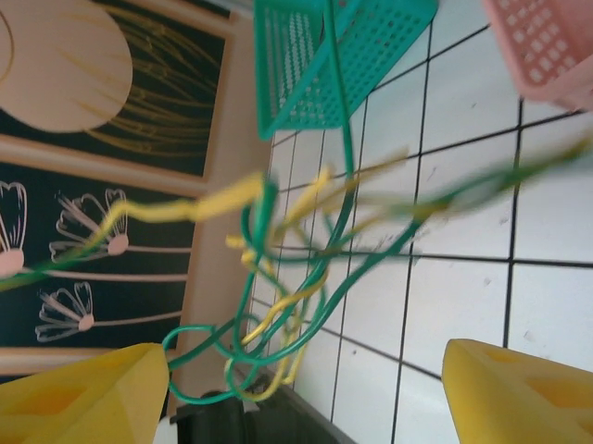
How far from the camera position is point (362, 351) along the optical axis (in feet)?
1.28

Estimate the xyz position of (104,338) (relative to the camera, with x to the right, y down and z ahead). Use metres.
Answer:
(-0.353, 0.206, 0.667)

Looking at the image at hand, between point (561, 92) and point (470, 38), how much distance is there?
0.19 metres

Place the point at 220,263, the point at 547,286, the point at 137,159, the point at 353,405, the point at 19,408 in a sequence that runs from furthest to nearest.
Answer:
the point at 220,263 > the point at 137,159 > the point at 353,405 > the point at 547,286 > the point at 19,408

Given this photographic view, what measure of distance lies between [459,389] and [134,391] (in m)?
0.07

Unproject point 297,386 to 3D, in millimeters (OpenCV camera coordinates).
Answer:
(2, 222, 503)

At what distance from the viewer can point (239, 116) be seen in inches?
31.02

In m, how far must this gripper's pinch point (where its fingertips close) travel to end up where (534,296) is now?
0.22

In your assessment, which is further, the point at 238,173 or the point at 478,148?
the point at 238,173

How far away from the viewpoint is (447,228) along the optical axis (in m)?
0.32

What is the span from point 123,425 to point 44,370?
0.71m

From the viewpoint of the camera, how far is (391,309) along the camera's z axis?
363 millimetres

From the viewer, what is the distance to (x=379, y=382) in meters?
0.36

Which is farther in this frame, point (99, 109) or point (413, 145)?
point (99, 109)

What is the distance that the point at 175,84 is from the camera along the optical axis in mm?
735

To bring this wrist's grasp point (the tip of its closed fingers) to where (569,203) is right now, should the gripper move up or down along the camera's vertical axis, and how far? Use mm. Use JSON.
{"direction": "up", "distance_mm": 49}

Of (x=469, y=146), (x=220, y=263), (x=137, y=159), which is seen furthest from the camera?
(x=220, y=263)

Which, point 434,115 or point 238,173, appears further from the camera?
point 238,173

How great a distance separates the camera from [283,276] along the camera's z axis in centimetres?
59.7

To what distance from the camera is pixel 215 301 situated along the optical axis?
75.6 centimetres

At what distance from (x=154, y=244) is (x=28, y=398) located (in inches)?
26.74

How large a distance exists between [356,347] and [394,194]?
0.564 feet

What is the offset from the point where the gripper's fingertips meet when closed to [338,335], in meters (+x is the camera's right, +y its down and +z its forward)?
(0.048, 0.096, 0.343)

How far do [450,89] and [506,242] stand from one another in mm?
156

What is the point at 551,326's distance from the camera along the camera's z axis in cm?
23.2

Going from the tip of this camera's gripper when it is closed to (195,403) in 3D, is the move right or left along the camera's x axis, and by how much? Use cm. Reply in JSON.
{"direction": "left", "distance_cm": 12.4}

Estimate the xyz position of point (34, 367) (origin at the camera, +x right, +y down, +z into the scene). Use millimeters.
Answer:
(-445, 242, 617)
